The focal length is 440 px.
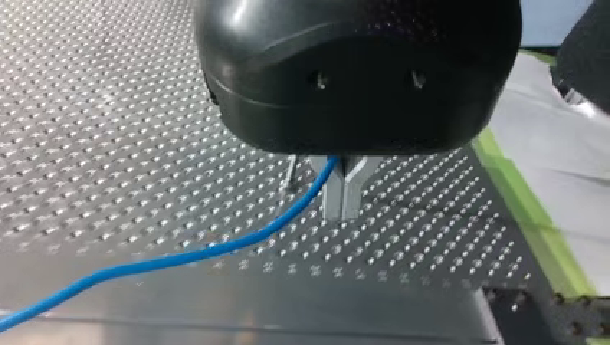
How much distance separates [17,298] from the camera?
0.29m

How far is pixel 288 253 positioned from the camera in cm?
37.1

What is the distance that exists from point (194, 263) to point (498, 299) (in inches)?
10.23

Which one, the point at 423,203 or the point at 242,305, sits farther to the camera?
the point at 423,203

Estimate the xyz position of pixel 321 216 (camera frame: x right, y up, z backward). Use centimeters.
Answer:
(1.1, -2.9, -41.4)

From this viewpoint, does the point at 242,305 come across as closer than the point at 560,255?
Yes

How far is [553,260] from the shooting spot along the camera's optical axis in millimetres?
446

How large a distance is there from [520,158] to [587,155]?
14.8cm

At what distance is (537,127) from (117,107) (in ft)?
1.99

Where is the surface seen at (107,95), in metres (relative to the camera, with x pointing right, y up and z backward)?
(-0.219, 0.098, -0.475)

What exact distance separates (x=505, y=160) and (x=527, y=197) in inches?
2.81

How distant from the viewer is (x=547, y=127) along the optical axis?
2.307ft

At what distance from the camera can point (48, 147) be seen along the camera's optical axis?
1.305ft

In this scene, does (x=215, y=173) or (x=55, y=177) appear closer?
(x=55, y=177)

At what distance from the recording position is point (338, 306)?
344 mm

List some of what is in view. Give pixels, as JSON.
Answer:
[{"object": "blue cable", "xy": [217, 249]}]

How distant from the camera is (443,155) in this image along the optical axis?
546mm

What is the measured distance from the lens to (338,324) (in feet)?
1.09
